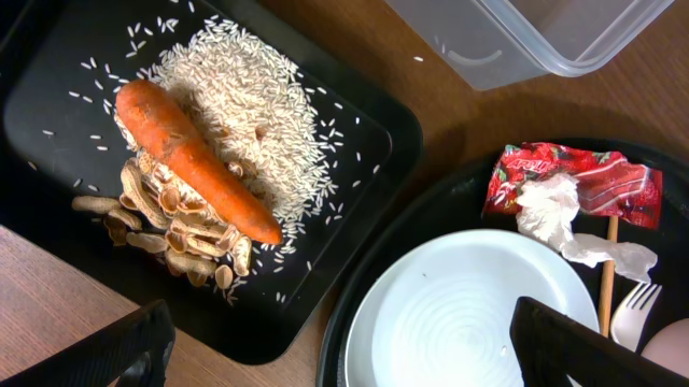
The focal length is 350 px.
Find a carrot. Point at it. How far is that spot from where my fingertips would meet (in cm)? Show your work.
Where the fingertips would meet: at (341, 318), depth ≈ 9.5 cm
Carrot: at (194, 161), depth ≈ 20.8 cm
Ahead = object depth - fingertip depth = 20.8 - 9.5 = 11.3 cm
Right of the fingertips ≈ -8.9 cm
Down from the fingertips ≈ -5.3 cm
Total distance = √(ahead² + right² + down²) = √(11.3² + (-8.9)² + (-5.3)²) = 15.3 cm
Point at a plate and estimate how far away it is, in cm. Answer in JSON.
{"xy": [473, 312], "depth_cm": 26.4}
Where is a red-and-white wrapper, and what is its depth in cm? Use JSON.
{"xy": [603, 185], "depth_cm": 25.5}
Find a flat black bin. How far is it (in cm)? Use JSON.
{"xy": [345, 161], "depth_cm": 24.7}
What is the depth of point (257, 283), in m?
0.250
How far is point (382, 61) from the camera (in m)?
0.248
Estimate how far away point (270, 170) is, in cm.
23.7
